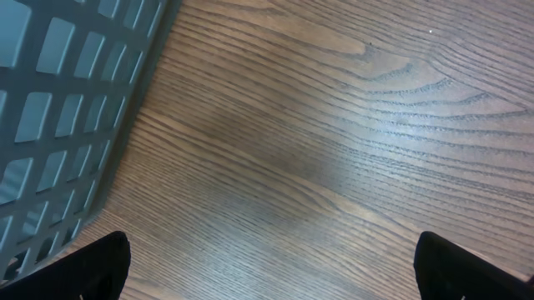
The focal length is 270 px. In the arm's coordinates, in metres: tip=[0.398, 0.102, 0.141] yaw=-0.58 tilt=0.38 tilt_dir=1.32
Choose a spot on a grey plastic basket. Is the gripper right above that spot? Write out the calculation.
Grey plastic basket: pixel (82, 45)
Going straight down, the gripper lands at: (289, 172)
Offset right in the image ≈ -0.106 m
Offset up in the image ≈ 0.084 m
Image right, in the arm's axes = (cos(yaw), sin(yaw)) = (cos(-0.58), sin(-0.58)) = (0.836, -0.548)
Image up, in the arm's axes = (-sin(yaw), cos(yaw)) = (0.548, 0.836)
Move = offset right * image right + offset up * image up = -0.106 * (0.836, -0.548) + 0.084 * (0.548, 0.836) = (-0.043, 0.128) m
New position = tip + move = (0.398, 0.102) + (-0.043, 0.128) = (0.355, 0.230) m
Length of the move = sqrt((-0.043)^2 + 0.128^2) = 0.135 m
Lined up (within 0.02 m)? 0.135 >= 0.02, so no
